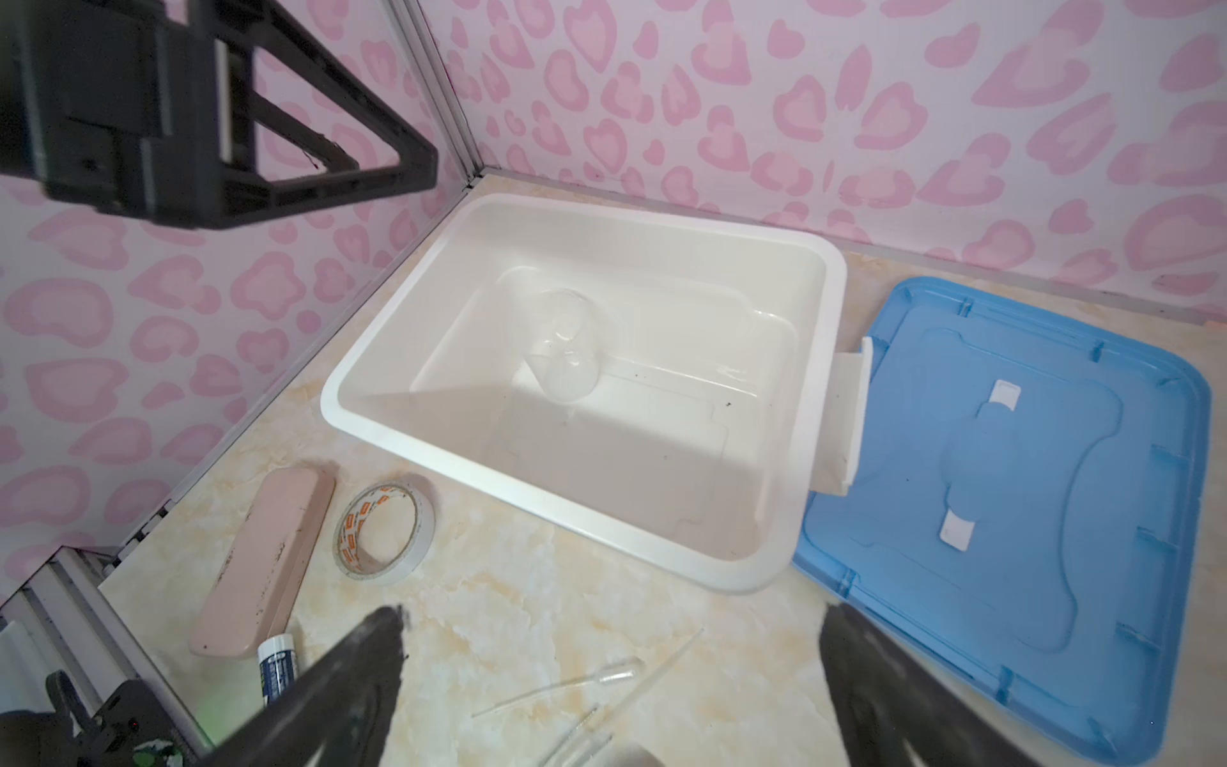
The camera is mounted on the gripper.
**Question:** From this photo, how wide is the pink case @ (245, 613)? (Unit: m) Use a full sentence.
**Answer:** A grasp on the pink case @ (245, 613) requires a jaw opening of about 0.075 m.

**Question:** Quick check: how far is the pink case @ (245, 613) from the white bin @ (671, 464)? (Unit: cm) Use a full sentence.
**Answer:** From the pink case @ (245, 613) to the white bin @ (671, 464) it is 40.5 cm.

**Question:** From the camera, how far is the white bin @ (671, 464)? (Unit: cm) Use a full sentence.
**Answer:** The depth of the white bin @ (671, 464) is 41.5 cm.

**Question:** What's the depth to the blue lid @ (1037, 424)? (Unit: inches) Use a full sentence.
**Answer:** Along the camera's viewing axis, the blue lid @ (1037, 424) is 14.6 in out.

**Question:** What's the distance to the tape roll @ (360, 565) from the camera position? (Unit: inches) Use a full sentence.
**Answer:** Seen from the camera, the tape roll @ (360, 565) lies at a depth of 16.5 in.

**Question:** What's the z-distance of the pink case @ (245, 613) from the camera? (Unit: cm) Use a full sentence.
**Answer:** The distance from the camera to the pink case @ (245, 613) is 38.4 cm.

